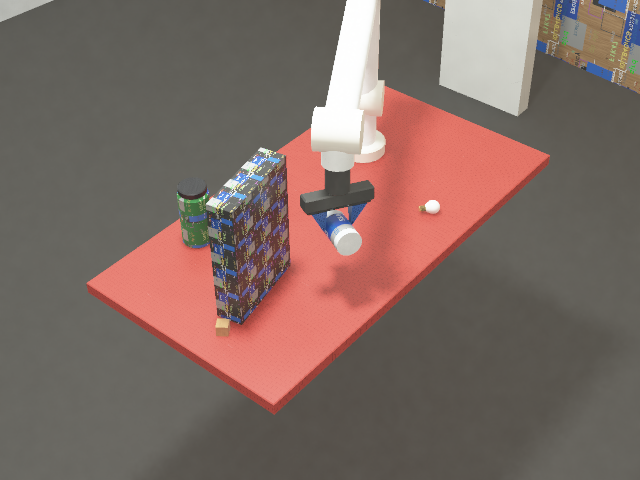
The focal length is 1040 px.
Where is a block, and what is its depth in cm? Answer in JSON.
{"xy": [222, 327], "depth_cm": 202.3}
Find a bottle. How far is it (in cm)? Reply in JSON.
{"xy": [342, 233], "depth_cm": 199.2}
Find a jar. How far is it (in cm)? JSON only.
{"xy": [193, 211], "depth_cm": 216.5}
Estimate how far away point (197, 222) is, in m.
2.185
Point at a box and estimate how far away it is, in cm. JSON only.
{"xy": [249, 234], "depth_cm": 196.6}
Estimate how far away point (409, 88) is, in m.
4.297
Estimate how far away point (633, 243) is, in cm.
354.3
